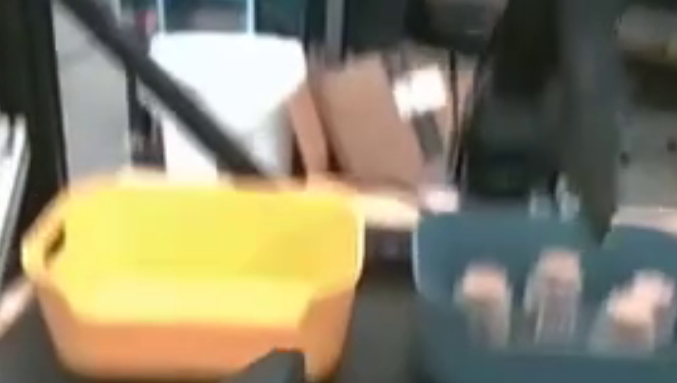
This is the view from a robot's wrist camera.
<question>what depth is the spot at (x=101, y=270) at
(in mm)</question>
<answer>599</answer>
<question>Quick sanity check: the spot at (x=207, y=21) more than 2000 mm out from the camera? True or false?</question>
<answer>true</answer>
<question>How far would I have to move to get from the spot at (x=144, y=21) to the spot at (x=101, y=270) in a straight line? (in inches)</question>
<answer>86.9</answer>
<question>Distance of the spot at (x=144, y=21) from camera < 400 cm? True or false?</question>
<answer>true</answer>
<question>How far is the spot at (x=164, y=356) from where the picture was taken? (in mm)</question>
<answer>508</answer>
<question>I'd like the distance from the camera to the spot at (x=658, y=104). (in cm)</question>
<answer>26.9</answer>
